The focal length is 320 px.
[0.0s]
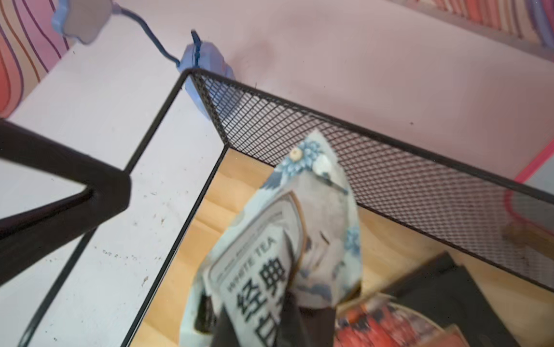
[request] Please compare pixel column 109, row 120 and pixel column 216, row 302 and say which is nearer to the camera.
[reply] pixel column 216, row 302
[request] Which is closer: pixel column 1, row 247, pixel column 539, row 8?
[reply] pixel column 1, row 247
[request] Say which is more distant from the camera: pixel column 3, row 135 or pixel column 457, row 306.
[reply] pixel column 457, row 306
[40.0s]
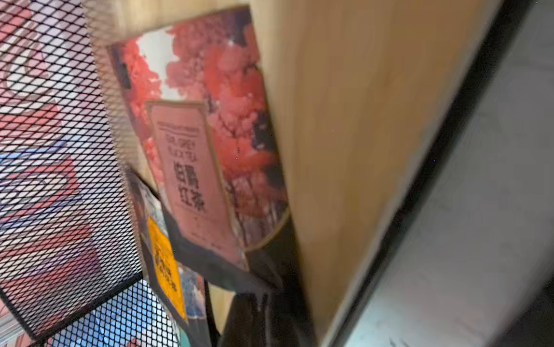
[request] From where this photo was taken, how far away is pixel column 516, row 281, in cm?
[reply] ~7.1 centimeters
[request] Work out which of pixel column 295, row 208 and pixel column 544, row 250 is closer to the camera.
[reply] pixel column 544, row 250
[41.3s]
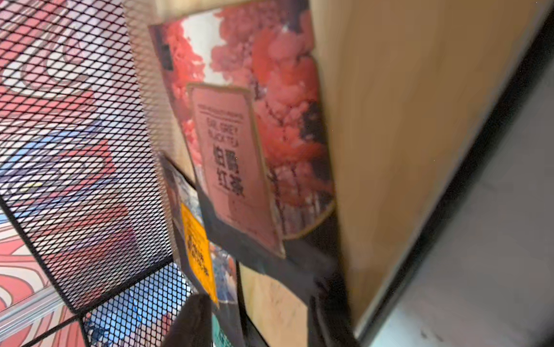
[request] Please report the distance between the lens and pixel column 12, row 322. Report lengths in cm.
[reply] ~65.6 centimeters
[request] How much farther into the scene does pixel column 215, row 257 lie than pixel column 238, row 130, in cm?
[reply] ~7.2 centimeters
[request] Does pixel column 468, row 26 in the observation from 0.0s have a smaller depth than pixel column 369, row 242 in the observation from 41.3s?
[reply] nope
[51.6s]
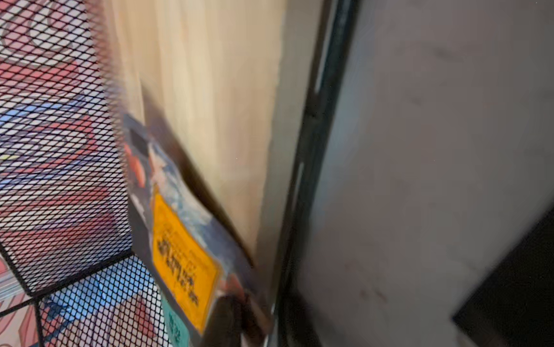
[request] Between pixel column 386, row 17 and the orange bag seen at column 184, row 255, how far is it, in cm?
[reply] ~9.7 centimeters
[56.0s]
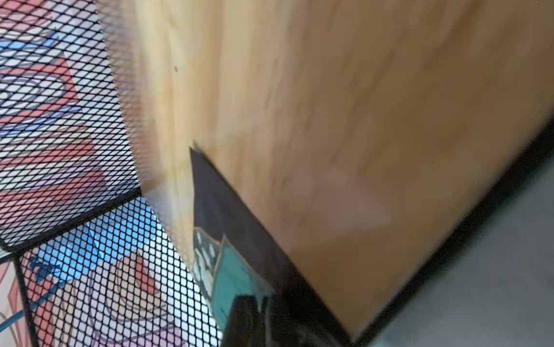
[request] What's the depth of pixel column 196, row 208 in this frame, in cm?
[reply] ~12.3 centimeters
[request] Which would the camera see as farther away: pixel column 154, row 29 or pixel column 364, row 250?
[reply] pixel column 154, row 29
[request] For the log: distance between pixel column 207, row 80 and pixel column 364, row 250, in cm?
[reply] ~5.3 centimeters
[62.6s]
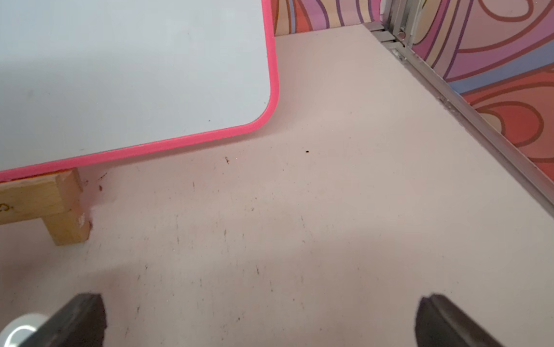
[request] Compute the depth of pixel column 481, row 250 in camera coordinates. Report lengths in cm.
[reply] ~21.7 centimeters
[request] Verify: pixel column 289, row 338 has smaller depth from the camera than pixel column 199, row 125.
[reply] yep
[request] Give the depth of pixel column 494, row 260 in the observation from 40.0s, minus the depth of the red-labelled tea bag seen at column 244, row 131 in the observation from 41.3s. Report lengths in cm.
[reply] -2.8 centimeters
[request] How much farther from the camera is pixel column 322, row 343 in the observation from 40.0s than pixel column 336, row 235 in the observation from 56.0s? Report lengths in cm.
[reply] 4.9 centimeters
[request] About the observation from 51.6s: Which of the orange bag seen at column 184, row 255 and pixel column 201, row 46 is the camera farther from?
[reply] the orange bag seen at column 184, row 255
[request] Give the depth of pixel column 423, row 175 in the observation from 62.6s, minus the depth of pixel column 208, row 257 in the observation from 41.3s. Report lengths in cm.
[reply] 7.3 centimeters
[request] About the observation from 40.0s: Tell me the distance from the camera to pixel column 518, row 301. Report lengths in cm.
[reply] ~7.2 centimeters
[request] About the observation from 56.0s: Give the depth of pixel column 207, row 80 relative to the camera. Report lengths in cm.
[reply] ~8.2 centimeters
